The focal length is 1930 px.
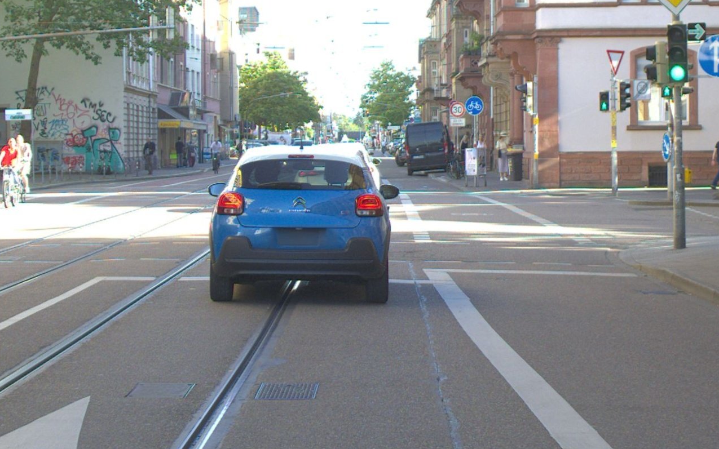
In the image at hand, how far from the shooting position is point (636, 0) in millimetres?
59447

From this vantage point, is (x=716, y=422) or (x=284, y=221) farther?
(x=284, y=221)

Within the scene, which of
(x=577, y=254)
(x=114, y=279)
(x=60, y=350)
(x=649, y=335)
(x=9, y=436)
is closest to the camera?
(x=9, y=436)

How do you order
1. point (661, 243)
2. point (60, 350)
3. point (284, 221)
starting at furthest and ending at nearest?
point (661, 243)
point (284, 221)
point (60, 350)

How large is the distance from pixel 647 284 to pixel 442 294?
123 inches

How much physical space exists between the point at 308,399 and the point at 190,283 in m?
8.70

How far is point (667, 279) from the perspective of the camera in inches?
870

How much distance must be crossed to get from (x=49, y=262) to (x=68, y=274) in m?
2.34

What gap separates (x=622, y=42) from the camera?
53.7 meters

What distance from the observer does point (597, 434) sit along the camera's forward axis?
33.2ft

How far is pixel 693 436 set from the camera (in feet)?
33.1

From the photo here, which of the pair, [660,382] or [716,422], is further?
[660,382]

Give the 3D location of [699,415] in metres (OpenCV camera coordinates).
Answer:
(1.92, 1.07, 10.96)

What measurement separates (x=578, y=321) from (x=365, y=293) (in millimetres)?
3076

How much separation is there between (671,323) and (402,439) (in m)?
7.11

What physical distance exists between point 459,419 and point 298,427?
2.92 ft

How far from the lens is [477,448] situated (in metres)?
9.64

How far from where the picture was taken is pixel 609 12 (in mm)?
59534

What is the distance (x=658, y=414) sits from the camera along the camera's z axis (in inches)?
429

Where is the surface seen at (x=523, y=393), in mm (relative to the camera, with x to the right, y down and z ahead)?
(982, 1005, 11620)

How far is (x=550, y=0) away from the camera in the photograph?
61.2m

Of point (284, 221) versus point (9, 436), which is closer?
point (9, 436)

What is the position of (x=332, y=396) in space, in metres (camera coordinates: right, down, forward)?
(-0.16, 1.02, 11.55)
